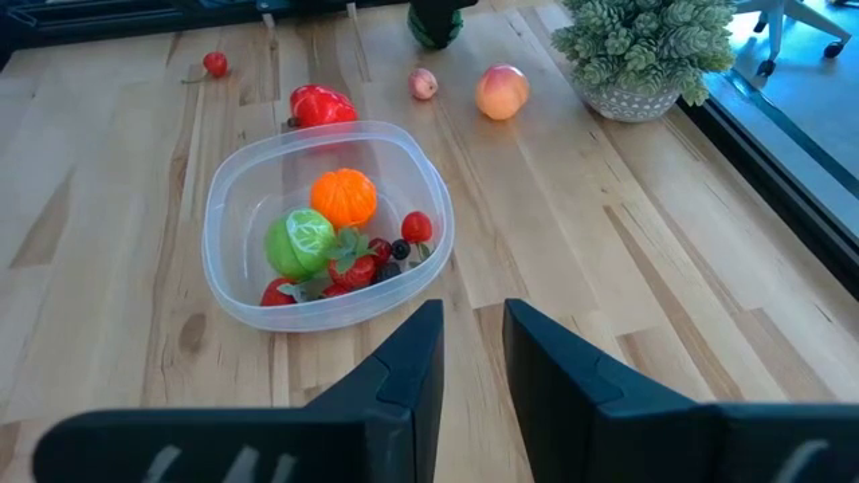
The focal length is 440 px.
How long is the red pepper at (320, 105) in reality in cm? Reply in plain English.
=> 5.4 cm, roughly.
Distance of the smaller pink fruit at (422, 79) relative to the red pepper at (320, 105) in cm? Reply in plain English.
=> That's roughly 11.9 cm.
